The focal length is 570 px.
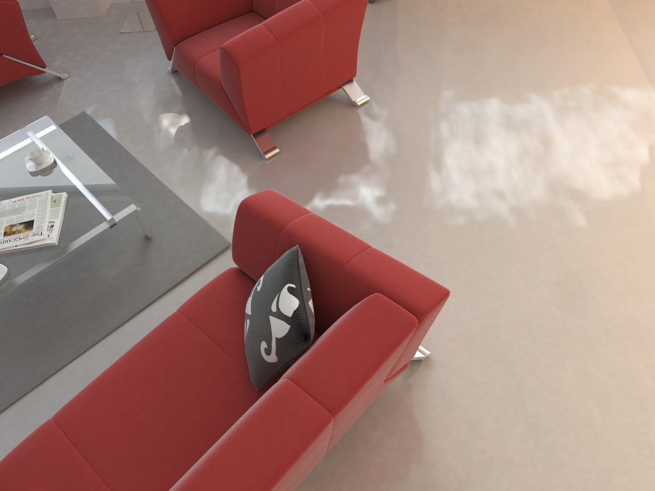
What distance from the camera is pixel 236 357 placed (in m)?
2.17

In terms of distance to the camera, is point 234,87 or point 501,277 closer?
point 501,277

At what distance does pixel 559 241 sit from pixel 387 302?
140cm

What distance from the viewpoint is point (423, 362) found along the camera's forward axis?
250 cm

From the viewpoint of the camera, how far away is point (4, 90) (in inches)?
163

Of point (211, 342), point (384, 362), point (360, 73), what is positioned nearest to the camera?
point (384, 362)

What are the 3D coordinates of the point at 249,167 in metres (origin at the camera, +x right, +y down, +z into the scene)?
(-0.47, -0.46, 3.38)

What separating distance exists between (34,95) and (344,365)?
347cm

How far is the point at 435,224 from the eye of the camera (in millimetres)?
2987

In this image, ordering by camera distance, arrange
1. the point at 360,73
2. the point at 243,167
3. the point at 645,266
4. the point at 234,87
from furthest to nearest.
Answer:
the point at 360,73 → the point at 243,167 → the point at 234,87 → the point at 645,266

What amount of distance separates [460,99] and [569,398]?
2008mm

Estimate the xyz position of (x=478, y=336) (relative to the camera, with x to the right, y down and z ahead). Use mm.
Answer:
(680, 411, 2560)

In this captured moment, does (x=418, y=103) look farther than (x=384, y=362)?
Yes

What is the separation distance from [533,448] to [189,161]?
2.45m

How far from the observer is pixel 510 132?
133 inches

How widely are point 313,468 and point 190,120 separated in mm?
2472

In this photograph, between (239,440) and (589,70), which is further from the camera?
(589,70)

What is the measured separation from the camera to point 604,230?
2.86 metres

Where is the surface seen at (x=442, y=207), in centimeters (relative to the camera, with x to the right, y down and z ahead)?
(62, -20, 305)

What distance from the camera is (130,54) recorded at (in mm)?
4273

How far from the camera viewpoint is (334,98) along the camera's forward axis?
3.72m

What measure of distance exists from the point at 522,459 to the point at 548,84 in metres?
2.42

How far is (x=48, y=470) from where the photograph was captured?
195 cm
